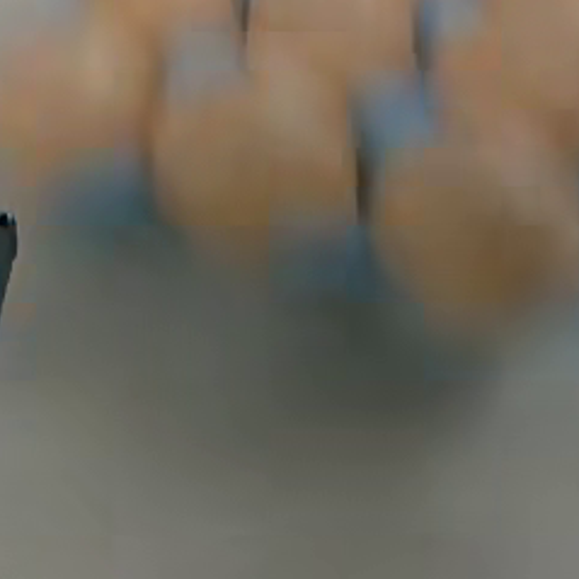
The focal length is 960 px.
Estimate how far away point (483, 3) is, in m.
0.229
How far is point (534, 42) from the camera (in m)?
0.209
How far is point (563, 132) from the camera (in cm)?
19.7
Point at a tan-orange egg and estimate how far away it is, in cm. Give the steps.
Pixel: (255, 148)
Edges: (158, 199), (350, 130)
Span in pixels = sqrt((350 - 158)^2 + (199 - 130)^2) = 204 px
Real span: about 4.1 cm
Distance = focal length * real span / span in pixels = 960 * 4.1 / 204 = 19.3 cm
